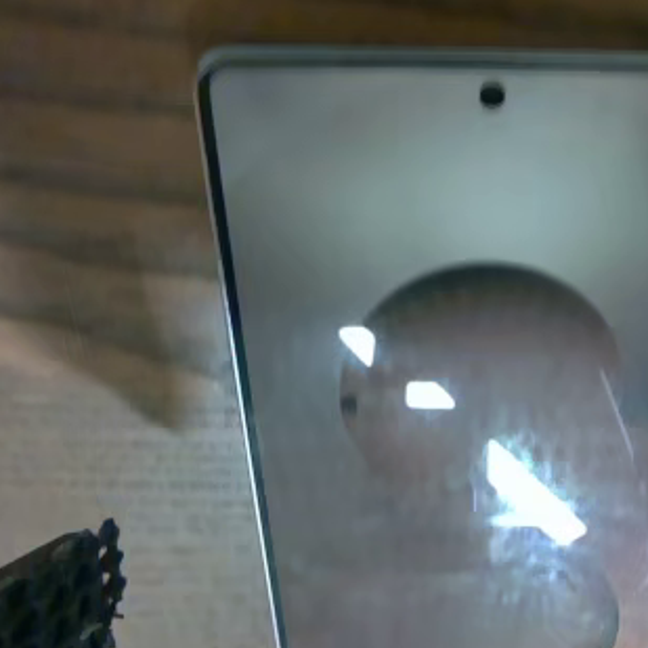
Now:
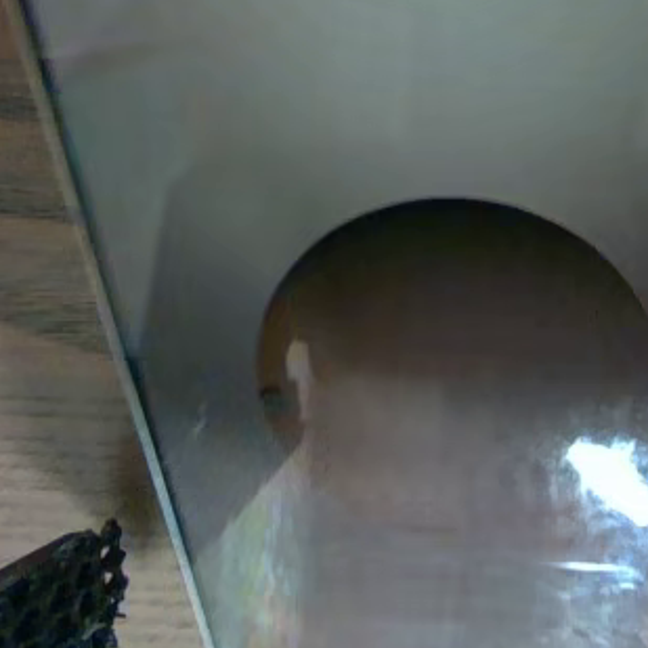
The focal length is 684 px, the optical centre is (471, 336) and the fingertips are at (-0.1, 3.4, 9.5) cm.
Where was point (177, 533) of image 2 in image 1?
[257, 511]
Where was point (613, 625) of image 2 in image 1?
[586, 567]
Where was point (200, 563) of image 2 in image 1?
[273, 535]
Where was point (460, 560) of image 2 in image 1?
[475, 521]
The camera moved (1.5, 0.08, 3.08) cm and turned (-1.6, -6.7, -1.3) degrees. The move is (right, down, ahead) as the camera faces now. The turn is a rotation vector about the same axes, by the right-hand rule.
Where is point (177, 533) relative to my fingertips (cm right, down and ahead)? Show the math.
In image 1: (257, 511)
Lens distortion: small
With the camera's turn undone = (257, 511) rotated by (1.6, 6.7, 1.3) degrees = (340, 482)
Disparity in x = 340 - 177 = 163 px
Pixels from centre = 340 - 471 = -131 px
Depth = (focal length * move right - pixels from centre * move ahead) / disparity = (684 * 1.5 - (-131) * 3.08) / 163 = (1026 - (-403.48)) / 163 = 1429.48 / 163 = 8.8 cm
Right of the camera = (x - centre x) * depth / focal length = (177 - 471) * 8.8 / 684 = -3.8 cm
Down from the camera = (y - centre y) * depth / focal length = (533 - 336) * 8.8 / 684 = 2.5 cm
Offset = (right, down, depth) - fingertips = (-3.8, 2.5, 8.8) - (-0.1, 3.4, 9.5) = (-3.7, -0.9, -0.7) cm
Between the fingers? maybe
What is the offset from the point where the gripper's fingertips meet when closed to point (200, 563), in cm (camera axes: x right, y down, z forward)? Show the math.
In image 1: (273, 535)
Lens distortion: small
With the camera's turn undone = (273, 535) rotated by (1.6, 6.7, 1.3) degrees = (354, 506)
Disparity in x = 354 - 200 = 154 px
Pixels from centre = 354 - 471 = -117 px
Depth = (focal length * move right - pixels from centre * move ahead) / disparity = (684 * 1.5 - (-117) * 3.08) / 154 = (1026 - (-360.36)) / 154 = 1386.36 / 154 = 9.0 cm
Right of the camera = (x - centre x) * depth / focal length = (200 - 471) * 9.0 / 684 = -3.6 cm
Down from the camera = (y - centre y) * depth / focal length = (563 - 336) * 9.0 / 684 = 3.0 cm
Offset = (right, down, depth) - fingertips = (-3.6, 3.0, 9.0) - (-0.1, 3.4, 9.5) = (-3.5, -0.4, -0.5) cm
Between the fingers? maybe
